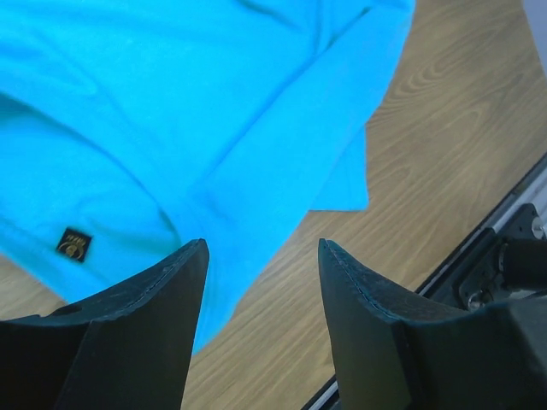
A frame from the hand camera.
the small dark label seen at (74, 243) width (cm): 1.6
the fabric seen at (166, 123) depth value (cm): 23.4
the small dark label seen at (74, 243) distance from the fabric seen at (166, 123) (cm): 9.8
